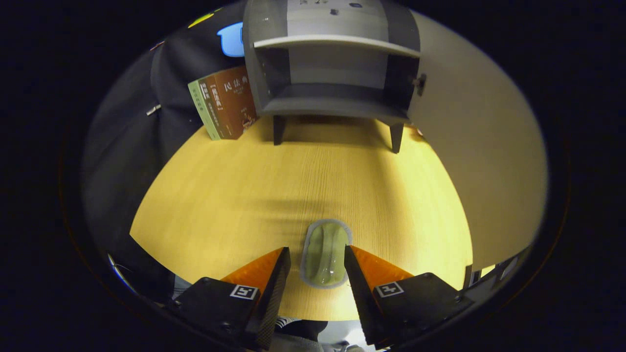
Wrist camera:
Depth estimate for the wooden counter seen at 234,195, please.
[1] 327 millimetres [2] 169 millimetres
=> [1] 327 millimetres
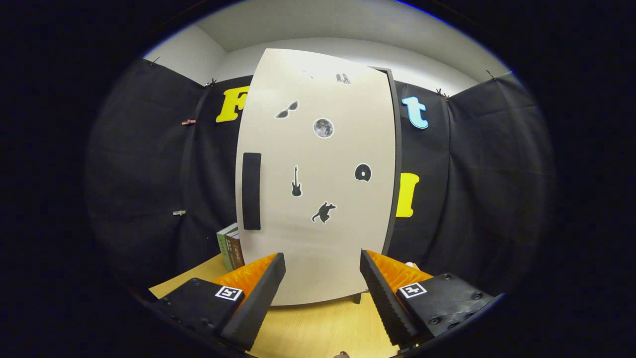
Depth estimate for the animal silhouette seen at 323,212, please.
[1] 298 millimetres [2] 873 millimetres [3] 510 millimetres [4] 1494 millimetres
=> [1] 298 millimetres
